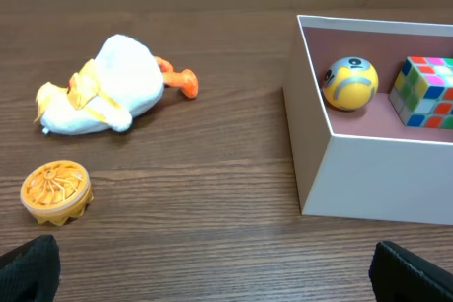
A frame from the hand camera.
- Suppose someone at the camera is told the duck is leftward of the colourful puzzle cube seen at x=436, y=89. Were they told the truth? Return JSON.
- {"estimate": "yes"}
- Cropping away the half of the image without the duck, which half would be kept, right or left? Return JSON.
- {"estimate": "left"}
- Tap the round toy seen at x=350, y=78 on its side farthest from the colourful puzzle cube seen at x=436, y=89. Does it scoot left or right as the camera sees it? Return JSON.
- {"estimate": "right"}
